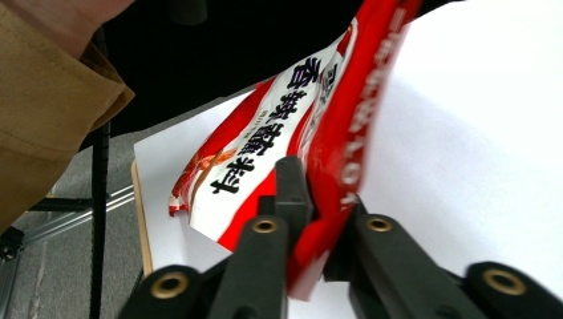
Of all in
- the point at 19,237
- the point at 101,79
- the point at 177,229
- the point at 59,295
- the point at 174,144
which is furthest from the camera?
the point at 19,237

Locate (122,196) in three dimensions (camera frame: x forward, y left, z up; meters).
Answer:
(1.131, 0.623, -0.143)

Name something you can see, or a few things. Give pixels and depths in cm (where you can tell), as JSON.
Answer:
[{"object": "packet", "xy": [279, 133]}, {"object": "sheet", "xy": [465, 133], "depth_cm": 21.9}]

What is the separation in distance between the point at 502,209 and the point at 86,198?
4.523ft

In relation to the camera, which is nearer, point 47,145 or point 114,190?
point 47,145

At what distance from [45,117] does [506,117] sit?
1.019 ft

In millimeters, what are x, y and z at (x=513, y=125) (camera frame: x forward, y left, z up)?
(216, -175, 26)

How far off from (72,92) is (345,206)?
161 millimetres

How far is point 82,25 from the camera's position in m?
0.16

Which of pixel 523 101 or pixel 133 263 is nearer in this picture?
pixel 523 101

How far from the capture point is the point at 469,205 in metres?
0.18

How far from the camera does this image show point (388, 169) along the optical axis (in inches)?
8.31

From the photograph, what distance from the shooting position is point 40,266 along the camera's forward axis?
1020mm

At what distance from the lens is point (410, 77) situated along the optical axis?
27.2cm

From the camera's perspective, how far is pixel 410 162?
0.21 meters

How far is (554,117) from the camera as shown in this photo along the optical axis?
214 millimetres

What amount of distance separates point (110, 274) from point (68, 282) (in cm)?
16.3

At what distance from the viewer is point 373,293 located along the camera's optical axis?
0.07m
